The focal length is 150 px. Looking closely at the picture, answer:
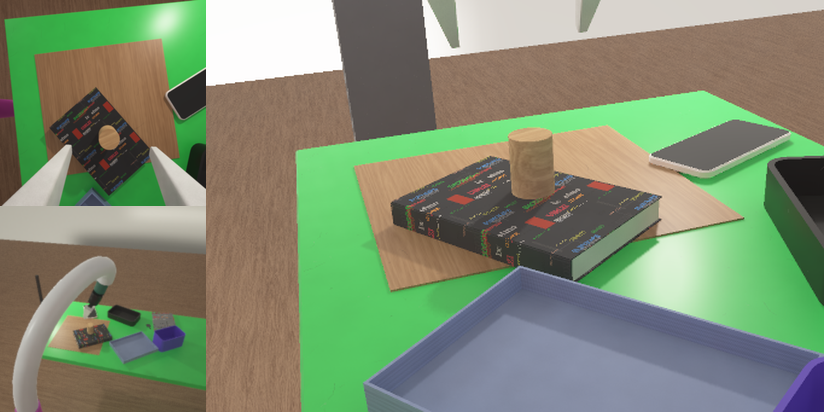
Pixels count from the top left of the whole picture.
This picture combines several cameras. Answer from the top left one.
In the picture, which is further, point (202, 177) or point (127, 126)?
point (202, 177)

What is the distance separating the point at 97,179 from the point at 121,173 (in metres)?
0.050

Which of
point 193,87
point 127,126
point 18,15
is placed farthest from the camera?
point 18,15

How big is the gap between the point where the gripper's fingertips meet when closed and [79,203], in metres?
0.216

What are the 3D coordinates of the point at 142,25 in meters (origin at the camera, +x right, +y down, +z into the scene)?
(0.092, -0.179, 0.341)

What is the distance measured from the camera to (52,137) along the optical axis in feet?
1.069

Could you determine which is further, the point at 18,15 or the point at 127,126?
the point at 18,15

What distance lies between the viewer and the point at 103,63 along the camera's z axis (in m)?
0.334

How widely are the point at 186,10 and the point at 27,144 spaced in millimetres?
477

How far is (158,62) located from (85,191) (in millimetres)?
333

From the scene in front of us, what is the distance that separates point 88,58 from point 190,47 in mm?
238

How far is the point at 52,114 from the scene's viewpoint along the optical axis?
0.327 m

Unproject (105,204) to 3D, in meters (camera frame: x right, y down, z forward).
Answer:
(0.006, 0.214, 0.309)

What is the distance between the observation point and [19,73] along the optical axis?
1.081 feet

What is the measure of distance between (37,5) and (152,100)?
129.0 cm

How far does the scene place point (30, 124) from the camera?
0.327 meters

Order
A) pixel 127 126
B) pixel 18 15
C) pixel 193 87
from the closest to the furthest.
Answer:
pixel 127 126, pixel 193 87, pixel 18 15

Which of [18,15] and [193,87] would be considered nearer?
[193,87]

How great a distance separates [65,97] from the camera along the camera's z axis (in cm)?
32.9

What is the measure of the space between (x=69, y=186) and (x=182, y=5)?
0.489 m

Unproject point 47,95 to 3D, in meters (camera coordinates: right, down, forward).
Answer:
(-0.123, -0.017, 0.328)

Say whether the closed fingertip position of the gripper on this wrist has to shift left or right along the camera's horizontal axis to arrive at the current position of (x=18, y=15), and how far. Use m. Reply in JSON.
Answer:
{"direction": "left", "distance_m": 0.673}

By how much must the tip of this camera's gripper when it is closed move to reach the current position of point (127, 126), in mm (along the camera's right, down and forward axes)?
(43, -7, 132)

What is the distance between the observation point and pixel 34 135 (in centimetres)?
32.7

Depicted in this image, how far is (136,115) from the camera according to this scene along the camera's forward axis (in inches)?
13.10

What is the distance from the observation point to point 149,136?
33.2 cm

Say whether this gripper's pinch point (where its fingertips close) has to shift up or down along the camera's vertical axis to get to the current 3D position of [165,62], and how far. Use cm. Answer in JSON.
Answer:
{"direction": "up", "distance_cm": 14.8}
